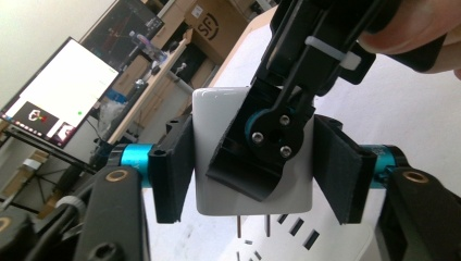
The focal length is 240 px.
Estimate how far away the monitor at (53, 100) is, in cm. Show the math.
Physical span ≈ 60.4 cm
Endpoints: (29, 133), (90, 52)
Span in pixels = √((90 - 29)² + (133 - 52)²) = 101 px
Distance = focal length × physical span / span in pixels = 240 × 60.4 / 101 = 143.5 cm
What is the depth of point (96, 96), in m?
1.55
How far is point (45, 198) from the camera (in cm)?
256.4
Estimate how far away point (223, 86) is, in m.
0.49
